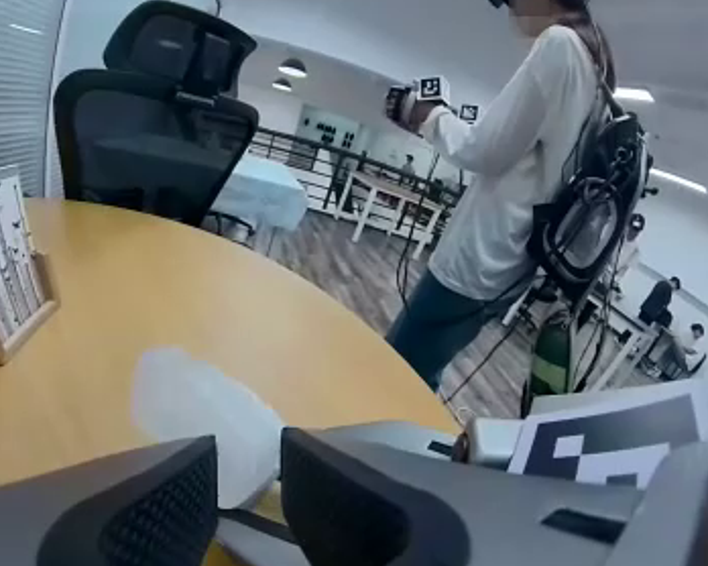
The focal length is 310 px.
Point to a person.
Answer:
(509,163)

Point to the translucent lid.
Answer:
(202,406)

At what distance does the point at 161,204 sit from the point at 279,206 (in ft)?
2.370

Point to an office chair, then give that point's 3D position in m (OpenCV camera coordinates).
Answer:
[153,125], at (-0.398, -0.341, 0.504)

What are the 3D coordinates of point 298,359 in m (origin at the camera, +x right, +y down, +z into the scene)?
(-0.057, 0.082, 0.321)

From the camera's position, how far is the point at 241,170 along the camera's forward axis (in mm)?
1342

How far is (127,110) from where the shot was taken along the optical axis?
439mm

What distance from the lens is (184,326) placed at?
0.285 metres

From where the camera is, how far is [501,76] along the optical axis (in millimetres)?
3960

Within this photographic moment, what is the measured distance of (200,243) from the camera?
0.485 m

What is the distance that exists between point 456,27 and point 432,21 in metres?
0.338

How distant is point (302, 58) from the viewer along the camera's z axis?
3716mm

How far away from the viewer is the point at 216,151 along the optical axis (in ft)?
2.256

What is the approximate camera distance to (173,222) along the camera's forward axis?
0.523 m

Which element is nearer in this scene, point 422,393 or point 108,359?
point 108,359

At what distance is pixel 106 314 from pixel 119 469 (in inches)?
10.27

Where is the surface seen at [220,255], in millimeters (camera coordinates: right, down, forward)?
(-217, -46, 471)

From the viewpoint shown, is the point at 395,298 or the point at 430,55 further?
the point at 430,55

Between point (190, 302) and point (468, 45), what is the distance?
16.200 ft

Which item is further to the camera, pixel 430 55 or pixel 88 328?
pixel 430 55
